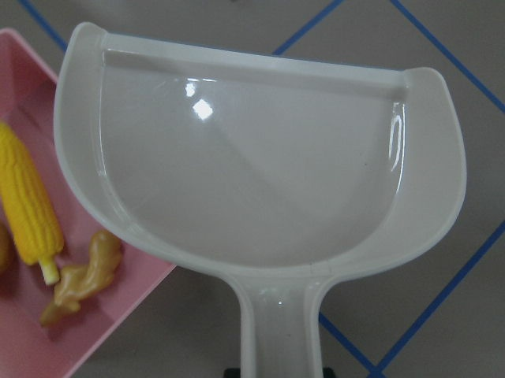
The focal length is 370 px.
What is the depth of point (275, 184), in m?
0.232
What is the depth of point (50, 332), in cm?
42.3
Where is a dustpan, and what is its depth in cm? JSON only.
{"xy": [286, 179], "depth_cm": 23.4}
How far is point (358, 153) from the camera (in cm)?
24.5
